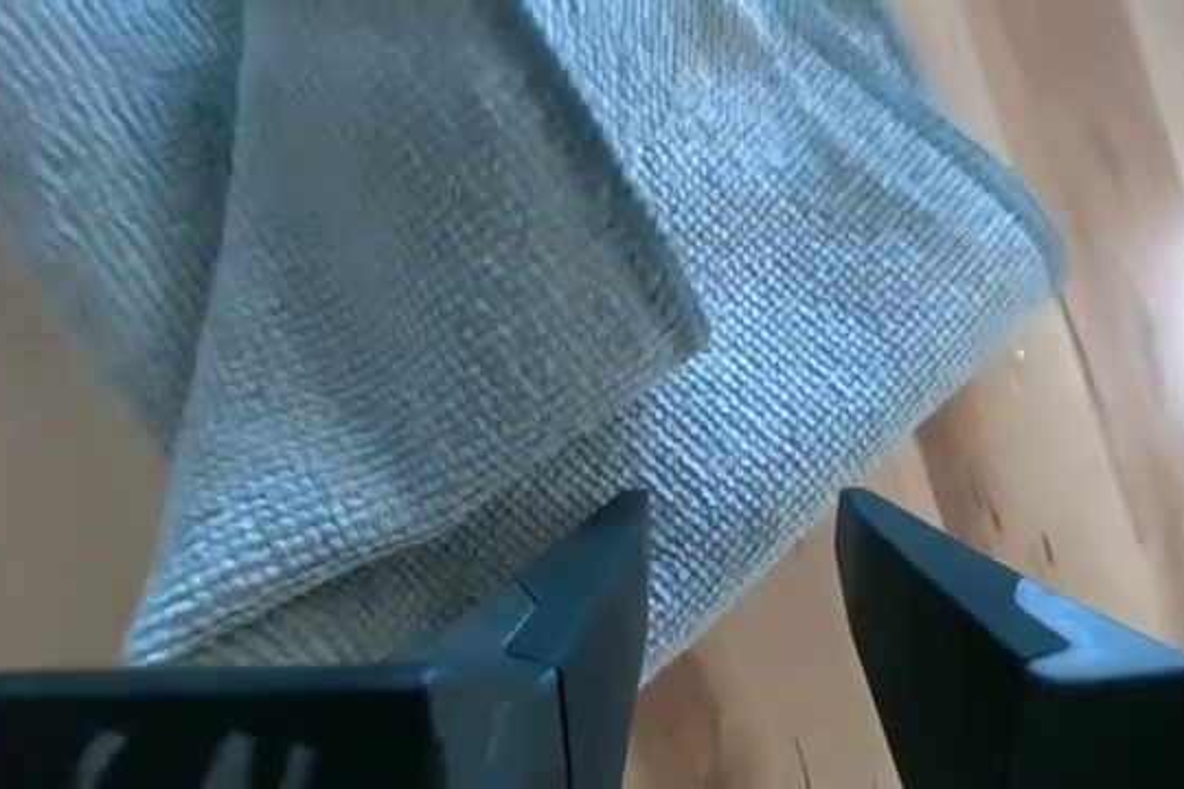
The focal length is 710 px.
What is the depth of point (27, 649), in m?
0.106
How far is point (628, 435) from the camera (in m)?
0.108
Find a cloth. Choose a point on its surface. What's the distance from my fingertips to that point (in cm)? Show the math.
Where the fingertips would meet: pixel (757, 521), depth ≈ 10.9 cm
Cloth: pixel (397, 220), depth ≈ 10.2 cm
Forward = object depth - fingertip depth = 10.2 - 10.9 = -0.7 cm
Right of the fingertips ≈ -5.2 cm
Down from the fingertips ≈ -4.4 cm
Distance = √(forward² + right² + down²) = √((-0.7)² + (-5.2)² + (-4.4)²) = 6.8 cm
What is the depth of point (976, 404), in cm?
14.9
